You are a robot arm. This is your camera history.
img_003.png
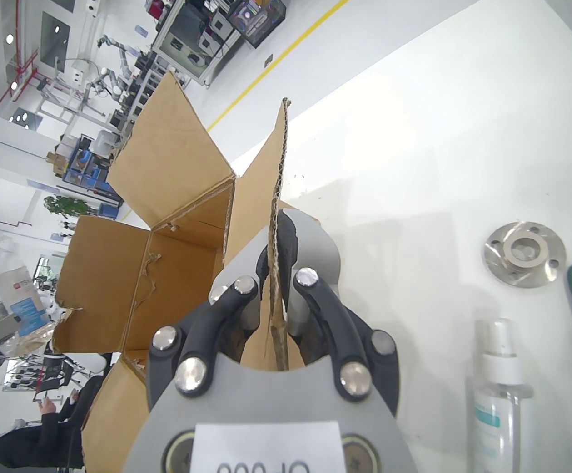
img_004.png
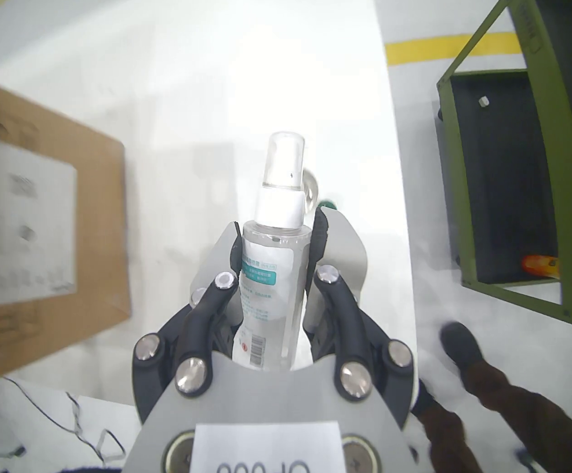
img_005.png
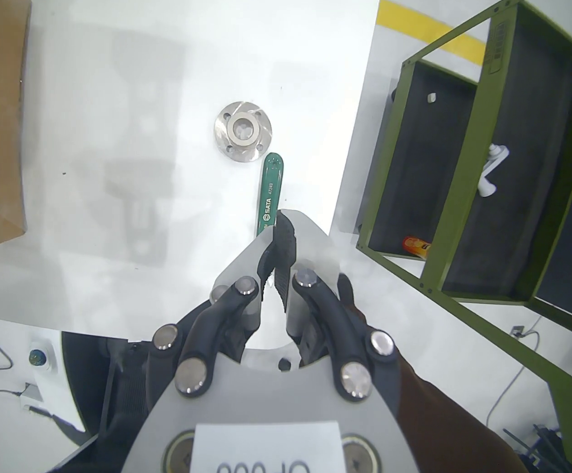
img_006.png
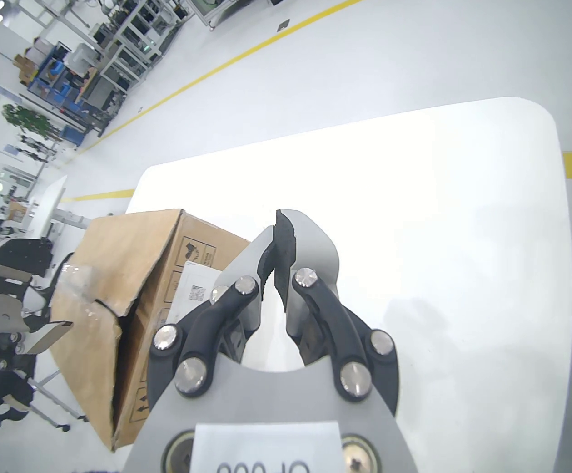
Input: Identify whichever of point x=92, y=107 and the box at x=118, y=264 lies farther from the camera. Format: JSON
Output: {"value": "point x=92, y=107"}
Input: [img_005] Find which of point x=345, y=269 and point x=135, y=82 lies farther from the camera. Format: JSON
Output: {"value": "point x=345, y=269"}
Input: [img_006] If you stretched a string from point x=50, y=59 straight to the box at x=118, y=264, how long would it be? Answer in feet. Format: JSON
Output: {"value_ft": 22.0}
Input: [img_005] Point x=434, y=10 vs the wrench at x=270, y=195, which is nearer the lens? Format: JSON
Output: {"value": "wrench at x=270, y=195"}
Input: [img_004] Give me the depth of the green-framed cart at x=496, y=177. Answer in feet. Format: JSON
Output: {"value_ft": 2.1}
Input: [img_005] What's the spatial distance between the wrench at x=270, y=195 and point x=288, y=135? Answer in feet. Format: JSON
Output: {"value_ft": 0.2}
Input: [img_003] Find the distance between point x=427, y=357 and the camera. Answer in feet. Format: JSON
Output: {"value_ft": 0.7}
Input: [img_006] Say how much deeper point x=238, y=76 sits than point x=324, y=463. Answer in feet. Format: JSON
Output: {"value_ft": 6.0}
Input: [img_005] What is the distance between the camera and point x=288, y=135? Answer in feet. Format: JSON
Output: {"value_ft": 0.7}
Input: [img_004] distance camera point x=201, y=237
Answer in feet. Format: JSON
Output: {"value_ft": 0.9}
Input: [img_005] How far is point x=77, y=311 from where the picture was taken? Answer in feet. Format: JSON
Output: {"value_ft": 0.8}
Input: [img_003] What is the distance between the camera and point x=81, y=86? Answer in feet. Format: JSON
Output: {"value_ft": 14.2}
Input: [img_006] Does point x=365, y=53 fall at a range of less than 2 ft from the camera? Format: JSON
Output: {"value": false}
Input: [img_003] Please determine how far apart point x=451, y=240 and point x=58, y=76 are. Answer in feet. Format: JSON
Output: {"value_ft": 25.3}
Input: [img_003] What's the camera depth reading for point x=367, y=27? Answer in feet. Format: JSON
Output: {"value_ft": 4.0}
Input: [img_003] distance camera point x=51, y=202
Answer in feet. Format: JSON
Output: {"value_ft": 15.8}
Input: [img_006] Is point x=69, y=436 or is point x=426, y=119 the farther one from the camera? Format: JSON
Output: {"value": "point x=69, y=436"}
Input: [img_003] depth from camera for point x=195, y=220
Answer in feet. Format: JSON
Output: {"value_ft": 1.2}
